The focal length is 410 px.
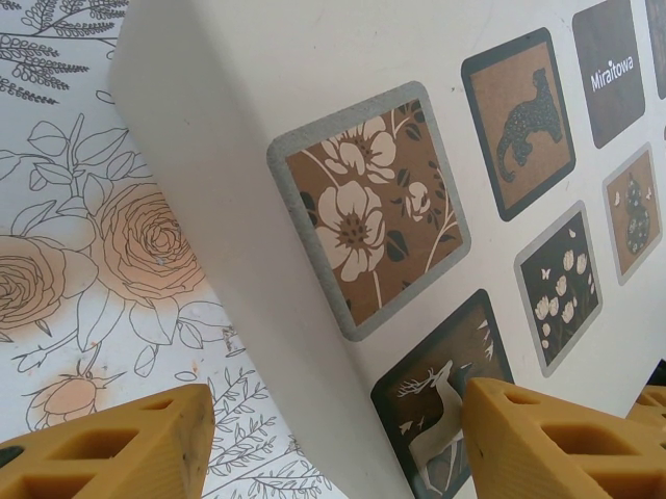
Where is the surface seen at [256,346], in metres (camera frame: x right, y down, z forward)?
(-0.024, 0.032, 0.135)

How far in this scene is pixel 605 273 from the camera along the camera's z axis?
0.128 metres

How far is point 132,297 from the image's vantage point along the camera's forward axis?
0.131 metres

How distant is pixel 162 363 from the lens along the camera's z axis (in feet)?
0.448

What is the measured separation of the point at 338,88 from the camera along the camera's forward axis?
7.0cm

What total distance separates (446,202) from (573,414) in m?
0.046

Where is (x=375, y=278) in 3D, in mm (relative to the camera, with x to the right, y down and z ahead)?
(9, 5, 76)

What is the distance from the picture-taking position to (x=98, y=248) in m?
0.125

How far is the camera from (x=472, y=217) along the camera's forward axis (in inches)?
3.54

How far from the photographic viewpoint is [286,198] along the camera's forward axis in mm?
67

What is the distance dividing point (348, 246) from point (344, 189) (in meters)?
0.010

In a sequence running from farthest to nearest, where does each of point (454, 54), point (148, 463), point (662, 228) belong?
point (662, 228) → point (454, 54) → point (148, 463)

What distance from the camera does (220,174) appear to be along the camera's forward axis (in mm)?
85

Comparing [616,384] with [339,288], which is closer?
[339,288]

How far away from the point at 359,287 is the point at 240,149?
3.2 centimetres

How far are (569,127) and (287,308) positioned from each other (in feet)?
0.299

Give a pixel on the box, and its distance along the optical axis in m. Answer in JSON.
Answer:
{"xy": [240, 94], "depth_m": 0.063}
